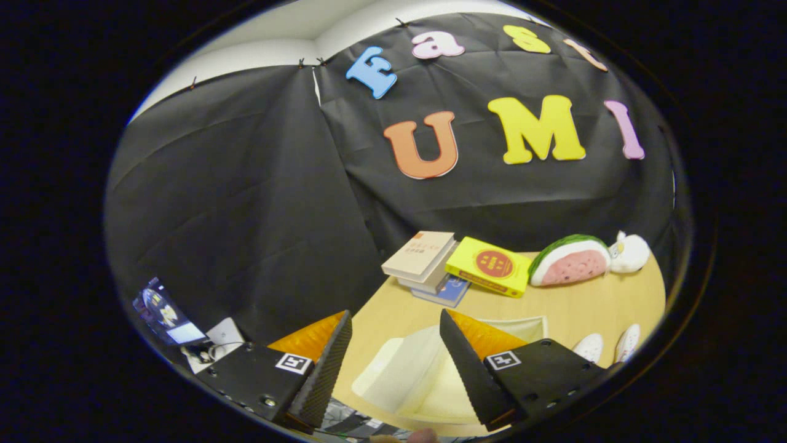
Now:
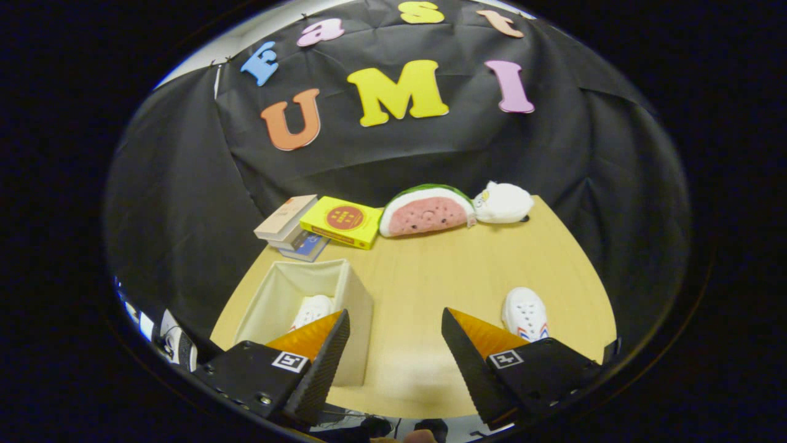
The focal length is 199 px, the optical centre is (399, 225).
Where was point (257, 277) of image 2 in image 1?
[380, 317]
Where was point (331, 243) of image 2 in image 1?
[473, 288]
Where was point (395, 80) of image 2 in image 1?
[536, 115]
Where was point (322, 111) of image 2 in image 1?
[459, 139]
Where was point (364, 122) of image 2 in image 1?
[507, 158]
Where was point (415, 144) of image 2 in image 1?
[556, 188]
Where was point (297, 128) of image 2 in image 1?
[431, 155]
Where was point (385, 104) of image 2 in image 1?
[529, 141]
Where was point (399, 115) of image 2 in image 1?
[543, 156]
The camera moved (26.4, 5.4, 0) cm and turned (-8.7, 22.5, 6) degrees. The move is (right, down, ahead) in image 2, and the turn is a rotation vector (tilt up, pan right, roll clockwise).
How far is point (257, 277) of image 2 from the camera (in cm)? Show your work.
Match in image 1: (380, 317)
Lens distortion: too large to triangulate
Depth ~ 56.4 cm
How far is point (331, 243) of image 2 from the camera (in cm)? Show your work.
Match in image 1: (473, 288)
Lens distortion: too large to triangulate
Depth ~ 65.4 cm
